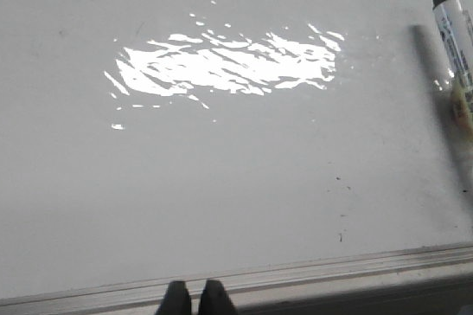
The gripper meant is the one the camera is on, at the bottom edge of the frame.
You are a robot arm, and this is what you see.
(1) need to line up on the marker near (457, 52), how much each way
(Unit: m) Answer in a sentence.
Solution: That's 0.147 m to the right and 0.060 m up.
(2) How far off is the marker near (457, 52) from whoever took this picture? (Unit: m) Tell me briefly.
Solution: Maybe 0.239 m.
